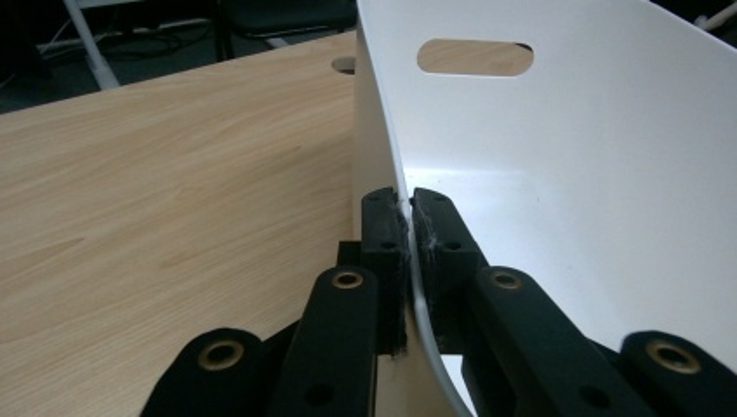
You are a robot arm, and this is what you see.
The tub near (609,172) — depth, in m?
0.259m from the camera.
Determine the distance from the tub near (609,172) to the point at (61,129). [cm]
roughly 45.1cm
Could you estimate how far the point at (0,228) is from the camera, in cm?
The depth is 25.7cm.
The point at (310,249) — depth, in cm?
Maybe 26.3cm.
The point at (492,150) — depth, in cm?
About 30.5cm from the camera.
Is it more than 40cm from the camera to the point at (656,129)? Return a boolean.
False
